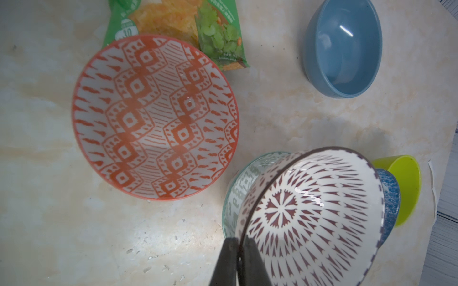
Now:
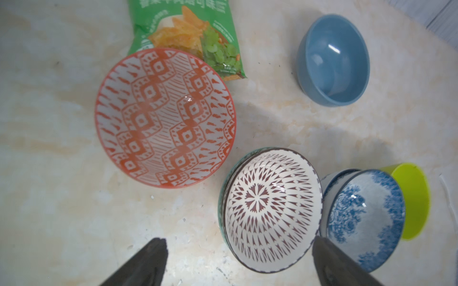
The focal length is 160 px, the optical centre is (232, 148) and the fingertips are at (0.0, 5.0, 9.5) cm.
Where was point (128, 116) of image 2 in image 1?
[114, 117]
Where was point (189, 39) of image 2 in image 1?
[182, 20]
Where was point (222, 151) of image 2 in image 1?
[223, 155]
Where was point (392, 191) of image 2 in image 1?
[389, 187]
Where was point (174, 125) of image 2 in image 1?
[168, 122]
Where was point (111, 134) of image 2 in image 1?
[95, 143]
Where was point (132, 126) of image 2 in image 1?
[119, 128]
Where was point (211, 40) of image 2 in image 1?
[208, 20]
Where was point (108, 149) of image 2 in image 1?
[94, 162]
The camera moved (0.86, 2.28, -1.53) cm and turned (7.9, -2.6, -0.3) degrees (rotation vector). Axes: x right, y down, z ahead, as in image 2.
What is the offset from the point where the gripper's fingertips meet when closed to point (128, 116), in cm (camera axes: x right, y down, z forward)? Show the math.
Same point in image 1: (114, 117)
Lens distortion: small
Corrected for the turn = (114, 117) rotated by (-7.9, 2.6, 0.3) degrees = (127, 139)
Disparity in y = 139 - 116 = 23 px
Pixels from centre = 139 - 148 = -9 px
Depth = (focal length · move down - pixels from centre · move ahead) / disparity = (160 · 2.28 - (-9) · (-1.53)) / 23 = (364.8 - 13.77) / 23 = 351.03 / 23 = 15.3 cm
Right of the camera ≈ -9.9 cm
Down from the camera ≈ -2.9 cm
From the fingertips = (right, down, depth) - fingertips = (-9.9, -2.9, 15.3) - (0.0, 5.0, 9.5) = (-9.9, -7.9, 5.8) cm
Between the fingers? no
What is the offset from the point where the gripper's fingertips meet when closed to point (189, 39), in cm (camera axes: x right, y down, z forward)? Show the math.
Same point in image 1: (182, 20)
Lens distortion: small, but non-square pixels can throw off triangulation
Depth ≈ 16.2 cm
Right of the camera ≈ -4.3 cm
Down from the camera ≈ -10.3 cm
From the fingertips = (right, down, depth) - fingertips = (-4.3, -10.3, 16.2) - (0.0, 5.0, 9.5) = (-4.3, -15.3, 6.7) cm
Between the fingers? no
